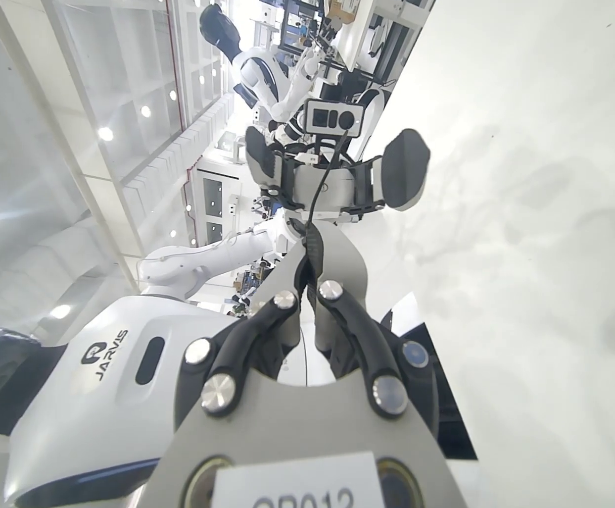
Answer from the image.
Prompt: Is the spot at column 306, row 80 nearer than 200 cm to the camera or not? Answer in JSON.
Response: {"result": true}

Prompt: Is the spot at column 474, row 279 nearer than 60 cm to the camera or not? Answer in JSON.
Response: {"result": true}

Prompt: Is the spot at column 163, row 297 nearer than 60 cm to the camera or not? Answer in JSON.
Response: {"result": true}

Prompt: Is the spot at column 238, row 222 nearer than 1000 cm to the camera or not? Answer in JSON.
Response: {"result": true}

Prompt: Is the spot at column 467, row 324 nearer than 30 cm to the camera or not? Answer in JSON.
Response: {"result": true}

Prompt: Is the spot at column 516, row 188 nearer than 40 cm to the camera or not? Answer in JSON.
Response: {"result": true}

